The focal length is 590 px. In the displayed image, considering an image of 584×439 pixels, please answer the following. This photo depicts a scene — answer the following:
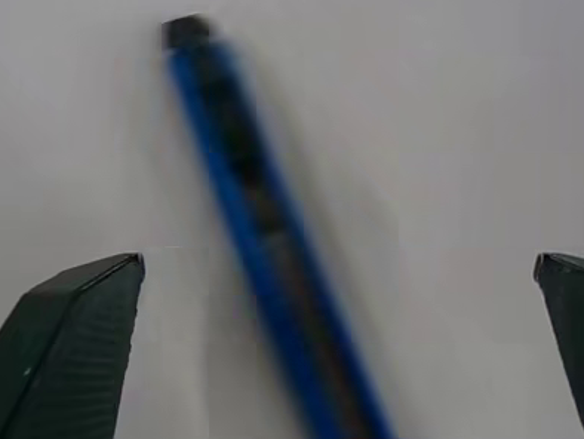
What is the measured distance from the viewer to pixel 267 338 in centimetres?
12.7

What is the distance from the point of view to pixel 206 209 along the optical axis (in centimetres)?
13.7

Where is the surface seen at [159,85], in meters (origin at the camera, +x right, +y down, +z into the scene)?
(-0.033, -0.033, 0.146)

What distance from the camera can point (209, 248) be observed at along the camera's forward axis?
0.13 meters

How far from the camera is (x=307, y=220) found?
14.0cm

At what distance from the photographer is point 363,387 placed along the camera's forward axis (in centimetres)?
12.0

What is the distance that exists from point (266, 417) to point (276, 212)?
0.149 feet

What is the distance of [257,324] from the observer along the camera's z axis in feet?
0.42

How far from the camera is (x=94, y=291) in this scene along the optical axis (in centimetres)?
8.0

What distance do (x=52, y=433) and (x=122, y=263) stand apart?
0.118 ft

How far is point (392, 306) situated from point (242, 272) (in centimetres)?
3.5

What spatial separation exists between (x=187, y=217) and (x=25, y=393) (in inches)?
3.02

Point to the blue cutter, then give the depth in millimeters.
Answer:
[282, 269], 131 millimeters

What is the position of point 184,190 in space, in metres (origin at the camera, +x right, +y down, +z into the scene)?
(-0.025, -0.007, 0.138)

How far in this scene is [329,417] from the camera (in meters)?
0.12
